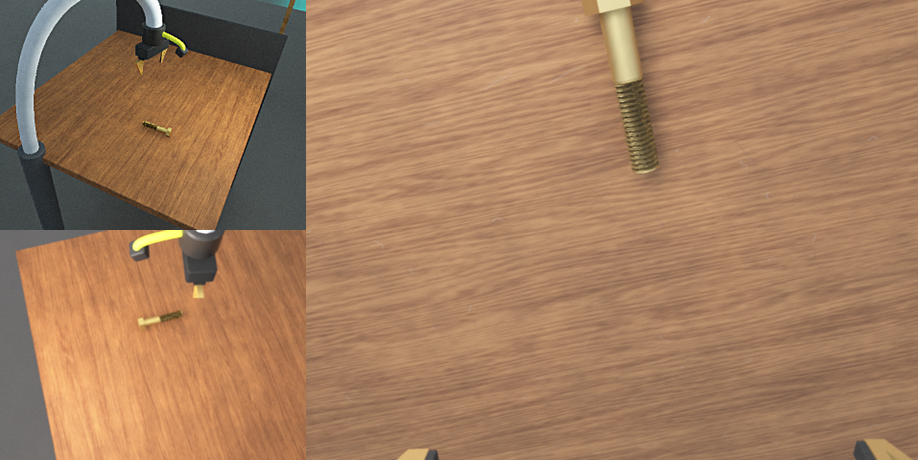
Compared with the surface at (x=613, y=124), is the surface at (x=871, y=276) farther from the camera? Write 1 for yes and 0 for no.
1
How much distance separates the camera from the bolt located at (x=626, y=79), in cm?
30.6
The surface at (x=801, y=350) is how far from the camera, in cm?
42.5
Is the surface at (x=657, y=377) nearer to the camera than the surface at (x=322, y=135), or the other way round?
surface at (x=322, y=135)
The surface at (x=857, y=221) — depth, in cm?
37.8
